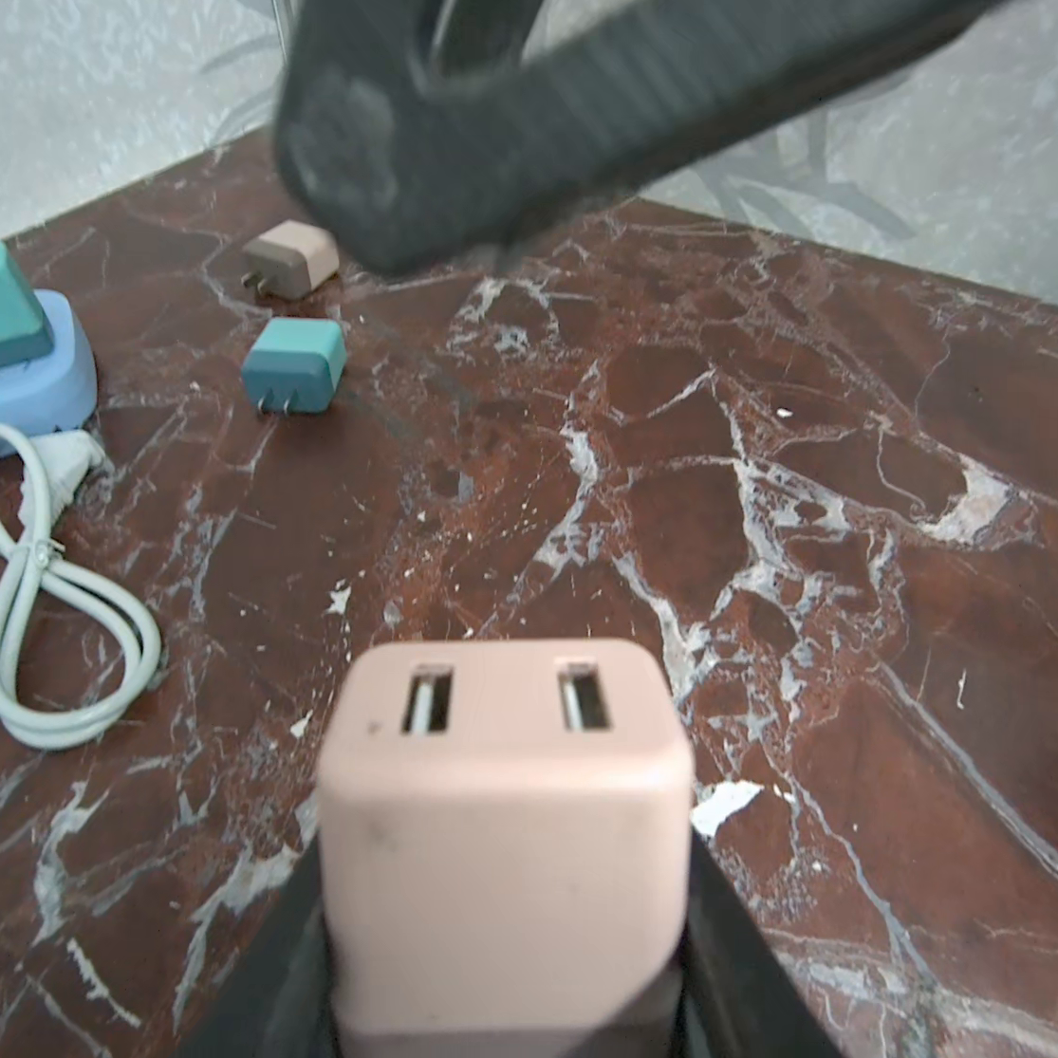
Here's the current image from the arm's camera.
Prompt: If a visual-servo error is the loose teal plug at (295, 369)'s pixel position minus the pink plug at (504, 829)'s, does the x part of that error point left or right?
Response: left

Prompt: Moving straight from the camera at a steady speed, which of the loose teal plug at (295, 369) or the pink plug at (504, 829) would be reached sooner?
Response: the pink plug

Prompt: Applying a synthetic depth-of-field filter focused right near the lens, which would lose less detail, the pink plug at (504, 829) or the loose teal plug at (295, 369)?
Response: the pink plug

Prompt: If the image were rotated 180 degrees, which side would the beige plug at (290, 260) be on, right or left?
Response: right

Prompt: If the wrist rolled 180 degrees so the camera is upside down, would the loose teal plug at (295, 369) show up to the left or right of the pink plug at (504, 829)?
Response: right

